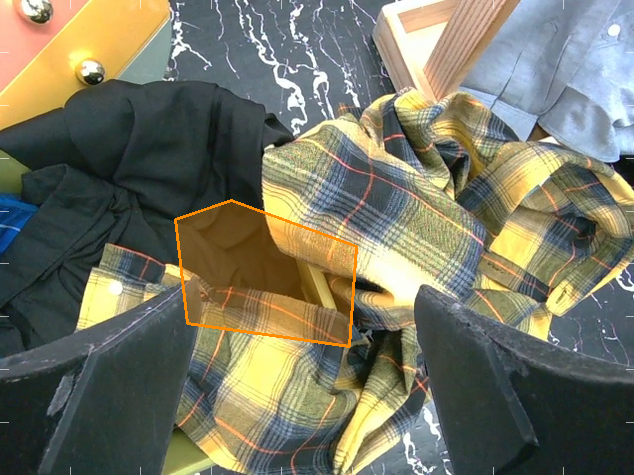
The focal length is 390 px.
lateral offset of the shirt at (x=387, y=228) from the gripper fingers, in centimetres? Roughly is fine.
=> Right: 5 cm.
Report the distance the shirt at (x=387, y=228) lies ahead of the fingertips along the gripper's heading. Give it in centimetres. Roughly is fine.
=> 7 cm.
